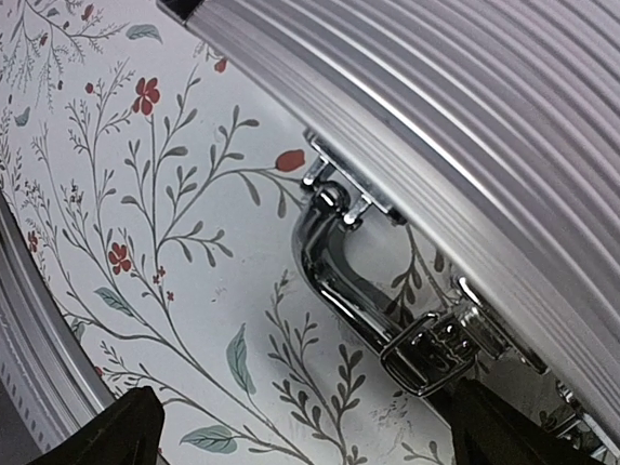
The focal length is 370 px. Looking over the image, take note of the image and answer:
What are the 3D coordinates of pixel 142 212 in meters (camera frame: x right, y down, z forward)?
(-0.074, -0.009, 0.152)

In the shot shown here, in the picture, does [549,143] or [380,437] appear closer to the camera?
[549,143]

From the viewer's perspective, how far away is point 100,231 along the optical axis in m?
0.163

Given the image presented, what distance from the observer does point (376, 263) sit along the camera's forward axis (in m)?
0.117

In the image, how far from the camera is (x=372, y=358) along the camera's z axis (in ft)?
0.387

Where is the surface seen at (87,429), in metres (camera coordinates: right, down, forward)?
(-0.051, 0.047, 0.067)

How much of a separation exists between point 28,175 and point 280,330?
0.199m

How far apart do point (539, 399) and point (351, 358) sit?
6.7 centimetres

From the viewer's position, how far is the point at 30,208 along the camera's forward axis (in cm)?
19.0

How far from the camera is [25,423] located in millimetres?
210

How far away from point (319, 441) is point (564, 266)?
0.374 feet

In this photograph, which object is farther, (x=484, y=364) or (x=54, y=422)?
(x=54, y=422)

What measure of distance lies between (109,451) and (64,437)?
0.189 meters

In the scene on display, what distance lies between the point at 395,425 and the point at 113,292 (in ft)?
0.456

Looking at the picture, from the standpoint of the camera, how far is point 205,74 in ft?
0.456

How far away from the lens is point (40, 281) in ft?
0.616

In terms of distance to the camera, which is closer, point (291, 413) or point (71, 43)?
point (291, 413)

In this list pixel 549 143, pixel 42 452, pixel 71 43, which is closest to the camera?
pixel 549 143

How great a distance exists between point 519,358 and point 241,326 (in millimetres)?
99

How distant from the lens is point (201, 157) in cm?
14.0

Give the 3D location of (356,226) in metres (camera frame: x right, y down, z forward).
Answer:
(0.015, -0.002, 0.115)

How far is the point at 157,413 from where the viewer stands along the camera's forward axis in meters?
0.097

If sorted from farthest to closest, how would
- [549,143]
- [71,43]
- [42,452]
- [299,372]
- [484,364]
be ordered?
[42,452] > [71,43] > [299,372] > [484,364] > [549,143]
